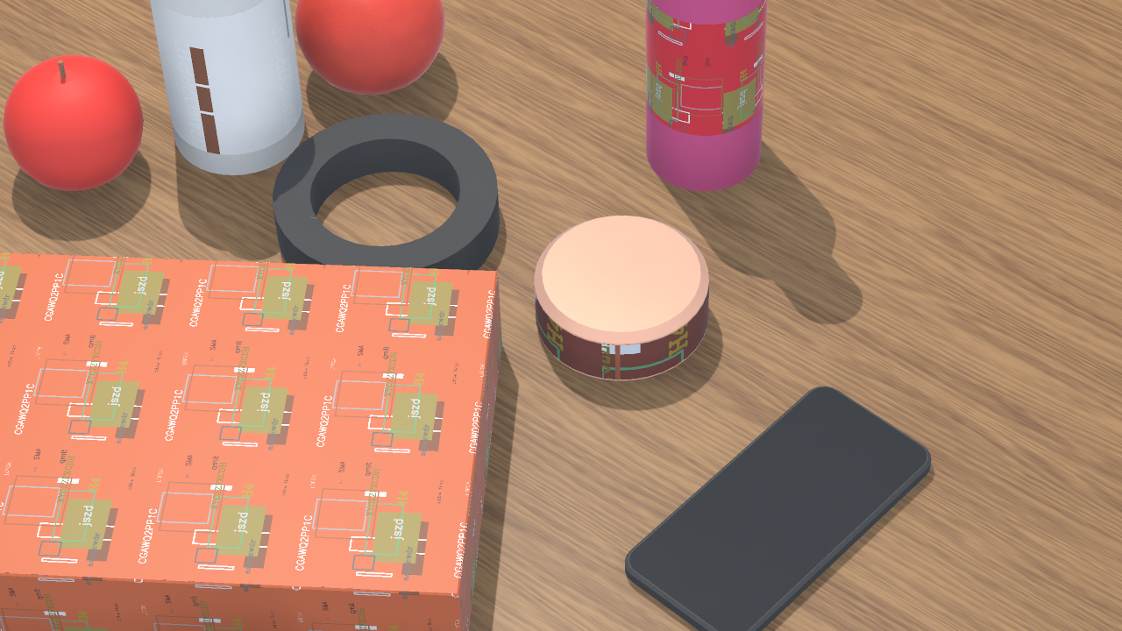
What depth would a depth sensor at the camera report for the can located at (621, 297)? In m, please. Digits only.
1.33
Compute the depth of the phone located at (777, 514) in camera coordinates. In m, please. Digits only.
1.27
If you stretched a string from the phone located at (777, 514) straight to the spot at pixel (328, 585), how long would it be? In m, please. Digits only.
0.22
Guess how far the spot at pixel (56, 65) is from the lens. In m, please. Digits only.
1.41
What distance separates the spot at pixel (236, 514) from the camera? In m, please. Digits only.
1.22
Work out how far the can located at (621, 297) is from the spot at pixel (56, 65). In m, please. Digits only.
0.32
